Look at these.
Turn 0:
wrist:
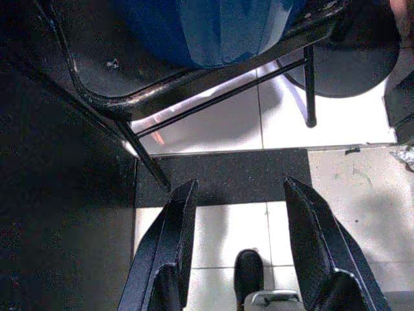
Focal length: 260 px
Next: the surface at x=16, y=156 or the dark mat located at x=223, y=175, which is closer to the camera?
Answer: the surface at x=16, y=156
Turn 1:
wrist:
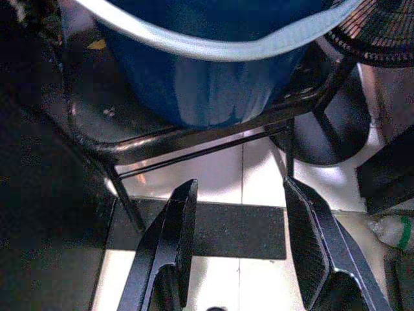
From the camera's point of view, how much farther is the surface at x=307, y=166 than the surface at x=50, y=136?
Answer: 323 millimetres
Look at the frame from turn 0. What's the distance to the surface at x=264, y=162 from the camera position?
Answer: 672 millimetres
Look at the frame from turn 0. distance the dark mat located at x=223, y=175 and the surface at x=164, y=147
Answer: 172 millimetres
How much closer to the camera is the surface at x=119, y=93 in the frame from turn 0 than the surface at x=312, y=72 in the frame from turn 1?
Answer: 88 millimetres
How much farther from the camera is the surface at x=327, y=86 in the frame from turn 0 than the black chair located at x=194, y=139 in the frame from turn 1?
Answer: 307 millimetres
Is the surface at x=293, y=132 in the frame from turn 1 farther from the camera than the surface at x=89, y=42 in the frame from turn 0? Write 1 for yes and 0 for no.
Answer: 1
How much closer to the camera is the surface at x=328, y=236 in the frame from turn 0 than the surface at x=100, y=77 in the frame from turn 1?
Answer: 300 millimetres
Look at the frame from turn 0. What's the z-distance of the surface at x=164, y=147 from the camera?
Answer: 698 millimetres
